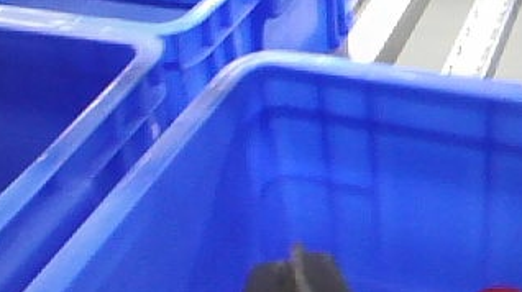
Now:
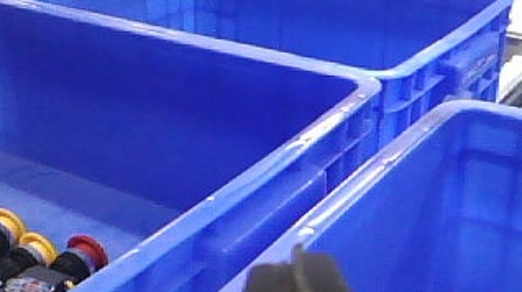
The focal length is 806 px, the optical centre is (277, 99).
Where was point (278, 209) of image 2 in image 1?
[29, 251]
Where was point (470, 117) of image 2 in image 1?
[261, 75]
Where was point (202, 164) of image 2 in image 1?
[8, 144]
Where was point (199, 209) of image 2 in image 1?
out of view
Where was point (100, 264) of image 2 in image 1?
out of view
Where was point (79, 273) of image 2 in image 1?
out of view
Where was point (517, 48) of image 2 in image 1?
out of view
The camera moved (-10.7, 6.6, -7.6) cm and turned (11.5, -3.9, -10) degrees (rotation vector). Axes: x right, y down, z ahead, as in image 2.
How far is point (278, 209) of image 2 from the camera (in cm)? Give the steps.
Match in image 1: (29, 251)
Lens distortion: small
Corrected for the turn = (29, 251) rotated by (-11.5, 3.9, 10) degrees = (38, 378)
Parallax in x = 38 - 278 = -240 px
Pixels from centre = 38 - 277 = -239 px
Depth = (focal length × move right - pixels from centre × move ahead) / parallax = (806 × (-10.7) - (-239) × (-7.6)) / (-240) = (-8624.2 - 1816.4) / (-240) = -10440.6 / (-240) = 43.5 cm
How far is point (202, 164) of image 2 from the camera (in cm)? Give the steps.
Match in image 1: (8, 144)
Lens distortion: small
Corrected for the turn = (8, 144) rotated by (-11.5, 3.9, 10) degrees = (44, 263)
Parallax in x = 44 - 202 = -158 px
Pixels from centre = 44 - 277 = -233 px
Depth = (focal length × move right - pixels from centre × move ahead) / parallax = (806 × (-10.7) - (-233) × (-7.6)) / (-158) = (-8624.2 - 1770.8) / (-158) = -10395 / (-158) = 65.8 cm
